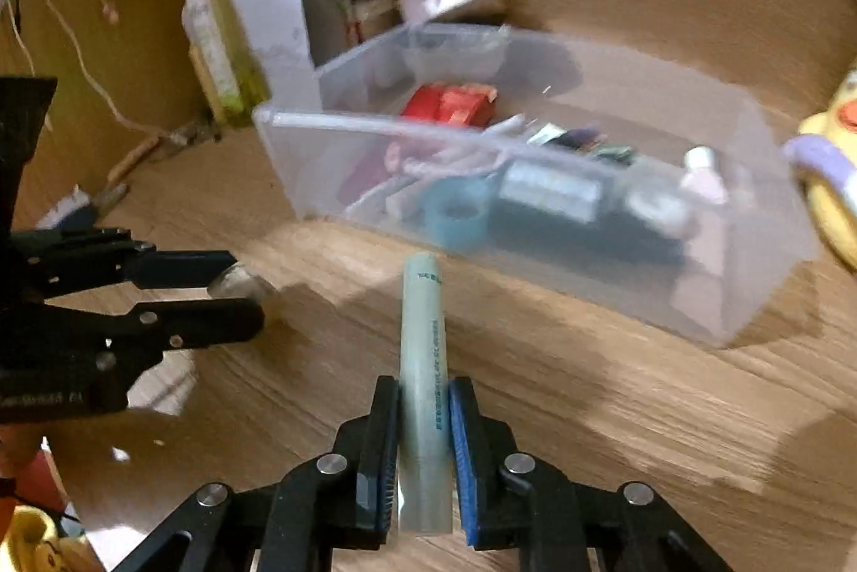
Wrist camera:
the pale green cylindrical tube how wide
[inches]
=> Approx. 0.6 inches
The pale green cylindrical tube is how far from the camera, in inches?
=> Approx. 4.6 inches
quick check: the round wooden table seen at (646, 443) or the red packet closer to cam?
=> The round wooden table
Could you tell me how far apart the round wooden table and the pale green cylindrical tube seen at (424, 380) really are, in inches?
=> Approx. 3.7 inches
